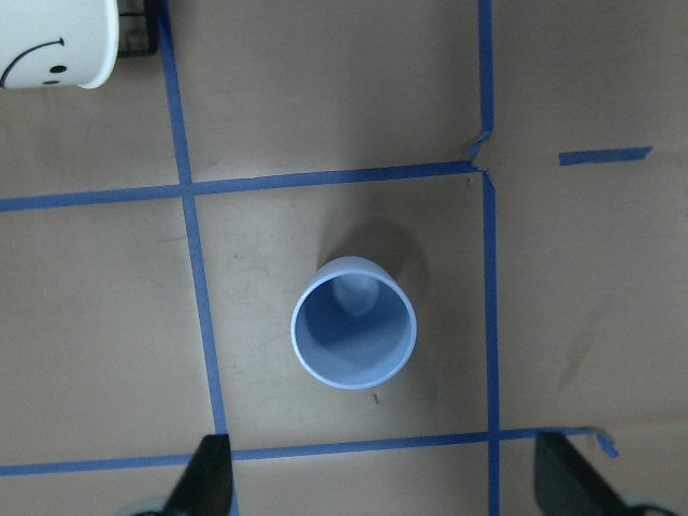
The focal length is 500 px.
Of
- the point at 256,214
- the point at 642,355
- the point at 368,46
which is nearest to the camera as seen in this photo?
the point at 368,46

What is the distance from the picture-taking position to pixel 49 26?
26.2 centimetres

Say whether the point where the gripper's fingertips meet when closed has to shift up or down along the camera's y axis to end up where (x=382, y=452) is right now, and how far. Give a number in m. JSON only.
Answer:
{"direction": "down", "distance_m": 0.117}

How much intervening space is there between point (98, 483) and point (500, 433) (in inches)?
14.43

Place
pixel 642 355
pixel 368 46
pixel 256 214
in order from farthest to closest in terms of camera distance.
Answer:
pixel 642 355
pixel 256 214
pixel 368 46

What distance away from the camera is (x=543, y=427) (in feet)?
1.454

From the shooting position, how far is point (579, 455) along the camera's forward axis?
129 mm

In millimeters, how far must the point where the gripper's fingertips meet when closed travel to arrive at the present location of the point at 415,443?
310

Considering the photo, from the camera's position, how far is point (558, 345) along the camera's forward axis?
0.427 m

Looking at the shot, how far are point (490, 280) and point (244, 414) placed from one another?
0.797 ft

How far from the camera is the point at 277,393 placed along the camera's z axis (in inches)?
17.12

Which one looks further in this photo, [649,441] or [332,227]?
[649,441]

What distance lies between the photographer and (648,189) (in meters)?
0.399

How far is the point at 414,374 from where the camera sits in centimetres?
43.2

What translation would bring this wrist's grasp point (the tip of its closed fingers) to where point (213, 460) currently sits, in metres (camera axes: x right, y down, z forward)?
(-0.047, -0.006, -0.033)

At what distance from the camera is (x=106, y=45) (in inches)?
11.02

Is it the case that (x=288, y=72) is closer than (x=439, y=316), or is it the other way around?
(x=288, y=72)

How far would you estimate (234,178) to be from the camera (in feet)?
1.295

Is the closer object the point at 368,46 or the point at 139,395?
the point at 368,46

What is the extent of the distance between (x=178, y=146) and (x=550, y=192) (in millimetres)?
297

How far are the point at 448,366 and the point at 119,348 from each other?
0.926 ft

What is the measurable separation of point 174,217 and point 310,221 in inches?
4.29

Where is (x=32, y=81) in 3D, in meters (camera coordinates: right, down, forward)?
(-0.181, -0.101, 0.283)

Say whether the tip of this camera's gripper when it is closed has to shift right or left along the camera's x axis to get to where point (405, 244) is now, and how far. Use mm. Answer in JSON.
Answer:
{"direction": "right", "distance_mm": 35}

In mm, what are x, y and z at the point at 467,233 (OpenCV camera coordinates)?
(97, -19, 406)

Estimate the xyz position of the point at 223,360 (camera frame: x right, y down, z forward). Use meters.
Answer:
(-0.108, 0.089, 0.427)

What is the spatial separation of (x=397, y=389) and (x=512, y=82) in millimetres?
269
